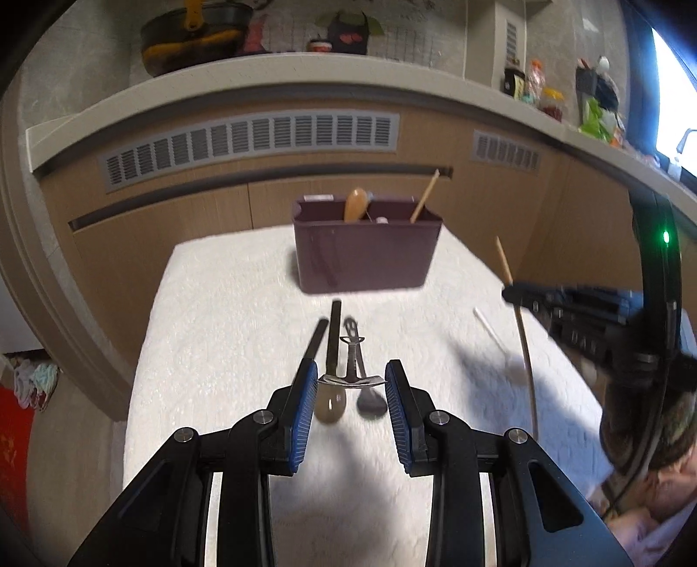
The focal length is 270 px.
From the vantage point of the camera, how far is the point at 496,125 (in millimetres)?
472

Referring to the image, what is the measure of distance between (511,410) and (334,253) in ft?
0.886

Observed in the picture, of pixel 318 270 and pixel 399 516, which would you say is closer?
pixel 399 516

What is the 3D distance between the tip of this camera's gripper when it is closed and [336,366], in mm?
143

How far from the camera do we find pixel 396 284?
36.3cm

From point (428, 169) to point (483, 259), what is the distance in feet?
1.201

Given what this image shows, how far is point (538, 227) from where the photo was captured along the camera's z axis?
70.4 centimetres

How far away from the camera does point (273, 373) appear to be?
0.844ft

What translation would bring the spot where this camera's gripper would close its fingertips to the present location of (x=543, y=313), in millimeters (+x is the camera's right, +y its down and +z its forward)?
(138, -22, 25)

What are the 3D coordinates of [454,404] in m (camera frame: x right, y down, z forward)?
(0.105, 0.109, 0.238)

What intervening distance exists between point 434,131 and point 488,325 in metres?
0.403

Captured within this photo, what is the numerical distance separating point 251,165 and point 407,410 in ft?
1.544

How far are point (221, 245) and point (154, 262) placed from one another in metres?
0.186

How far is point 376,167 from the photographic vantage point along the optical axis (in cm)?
49.2

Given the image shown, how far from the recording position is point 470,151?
506 millimetres

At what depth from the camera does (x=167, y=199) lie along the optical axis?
402 millimetres

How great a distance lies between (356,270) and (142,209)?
17.06 inches

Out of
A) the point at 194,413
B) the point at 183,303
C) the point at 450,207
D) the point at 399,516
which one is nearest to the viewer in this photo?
the point at 399,516

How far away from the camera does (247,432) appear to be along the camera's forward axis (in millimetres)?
66

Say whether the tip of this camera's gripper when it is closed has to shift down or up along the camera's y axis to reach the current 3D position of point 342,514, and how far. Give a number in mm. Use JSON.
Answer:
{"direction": "down", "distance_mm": 135}

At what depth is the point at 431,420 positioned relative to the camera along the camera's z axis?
73 mm

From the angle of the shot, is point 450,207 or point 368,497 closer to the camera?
point 368,497

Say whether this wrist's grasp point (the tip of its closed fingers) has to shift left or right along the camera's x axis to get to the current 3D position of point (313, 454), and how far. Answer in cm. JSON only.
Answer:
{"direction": "left", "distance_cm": 3.0}

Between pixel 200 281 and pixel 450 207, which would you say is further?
pixel 450 207

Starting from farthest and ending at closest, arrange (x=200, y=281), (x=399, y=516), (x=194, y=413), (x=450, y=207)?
(x=450, y=207) → (x=200, y=281) → (x=194, y=413) → (x=399, y=516)

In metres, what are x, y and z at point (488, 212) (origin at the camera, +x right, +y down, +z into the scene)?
(0.375, -0.223, 0.633)

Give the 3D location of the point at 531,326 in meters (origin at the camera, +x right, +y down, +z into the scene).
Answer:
(0.266, 0.046, 0.324)
